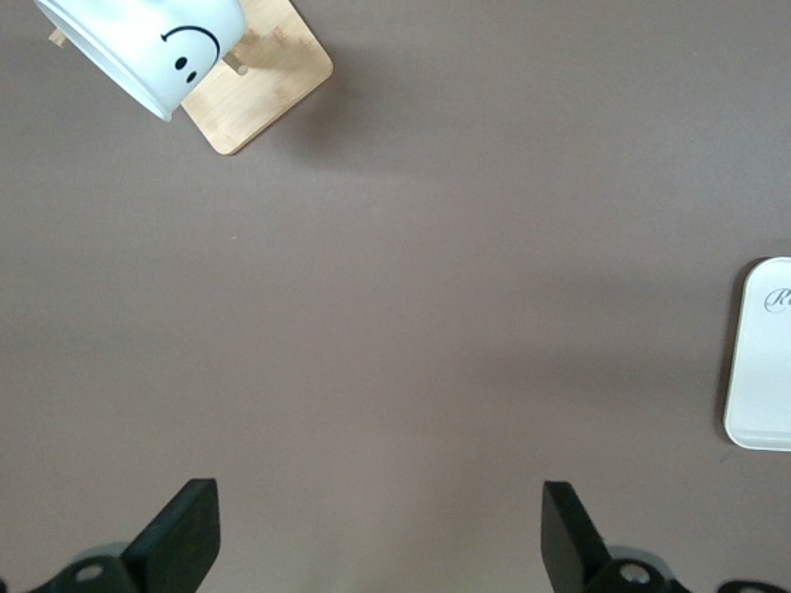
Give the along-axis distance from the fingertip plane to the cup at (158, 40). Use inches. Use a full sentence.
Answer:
Along where the gripper points, the separation between its tips and the cup at (158, 40) is 6.9 in.
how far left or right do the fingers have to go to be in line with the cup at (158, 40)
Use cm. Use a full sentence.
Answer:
Taken left-right from the claw, the cup at (158, 40) is located 14.2 cm left.
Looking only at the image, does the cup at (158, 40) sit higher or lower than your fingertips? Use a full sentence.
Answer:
The cup at (158, 40) is higher in the image.
